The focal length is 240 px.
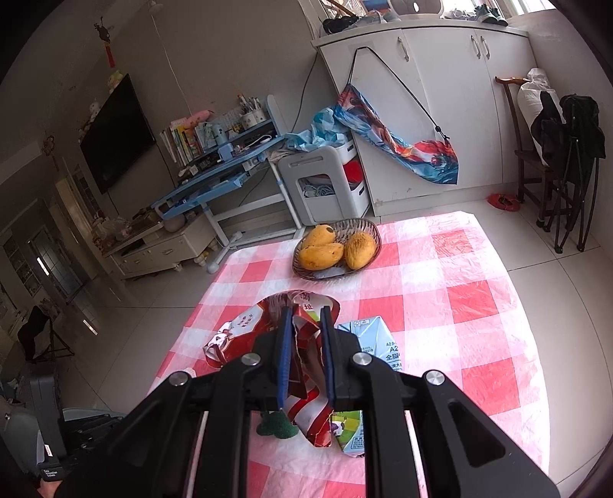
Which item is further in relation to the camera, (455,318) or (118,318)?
(118,318)

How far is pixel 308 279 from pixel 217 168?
2.658ft

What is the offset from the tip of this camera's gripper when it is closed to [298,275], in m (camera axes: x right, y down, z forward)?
(-0.014, -0.007, 0.246)

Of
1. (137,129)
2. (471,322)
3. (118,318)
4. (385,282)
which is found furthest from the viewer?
(118,318)

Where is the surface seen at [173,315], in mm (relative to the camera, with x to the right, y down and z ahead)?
(-810, 359, 1244)

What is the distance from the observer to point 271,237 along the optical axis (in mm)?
1520

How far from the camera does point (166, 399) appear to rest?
0.05 meters

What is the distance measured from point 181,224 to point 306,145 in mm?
1043

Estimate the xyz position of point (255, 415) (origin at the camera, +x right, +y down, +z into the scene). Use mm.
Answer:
(-55, 171, 209)

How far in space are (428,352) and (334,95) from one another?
4.338ft

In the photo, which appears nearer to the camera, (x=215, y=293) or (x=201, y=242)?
(x=215, y=293)

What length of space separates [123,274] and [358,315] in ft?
9.15

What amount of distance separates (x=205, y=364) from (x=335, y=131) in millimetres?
1043

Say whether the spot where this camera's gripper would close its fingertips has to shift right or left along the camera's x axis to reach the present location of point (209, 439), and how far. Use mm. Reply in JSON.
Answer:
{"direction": "left", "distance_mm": 26}

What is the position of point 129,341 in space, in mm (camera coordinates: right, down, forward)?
(-1218, 579, 1208)

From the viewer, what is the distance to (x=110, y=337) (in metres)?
1.35

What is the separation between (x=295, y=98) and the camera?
113.1 cm

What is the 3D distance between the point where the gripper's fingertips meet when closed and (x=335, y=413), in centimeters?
9.9

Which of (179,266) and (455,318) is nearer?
(455,318)

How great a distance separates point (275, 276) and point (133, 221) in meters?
2.12

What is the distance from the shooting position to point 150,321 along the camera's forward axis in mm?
1293

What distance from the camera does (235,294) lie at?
1.319 feet

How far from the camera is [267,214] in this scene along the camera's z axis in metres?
1.65

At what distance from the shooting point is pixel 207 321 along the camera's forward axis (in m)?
0.37

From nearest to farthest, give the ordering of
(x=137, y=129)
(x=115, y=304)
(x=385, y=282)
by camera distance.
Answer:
1. (x=385, y=282)
2. (x=137, y=129)
3. (x=115, y=304)

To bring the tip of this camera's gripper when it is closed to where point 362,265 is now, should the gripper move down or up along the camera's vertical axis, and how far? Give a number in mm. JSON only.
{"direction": "up", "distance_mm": 25}

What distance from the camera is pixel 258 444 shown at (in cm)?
17.9
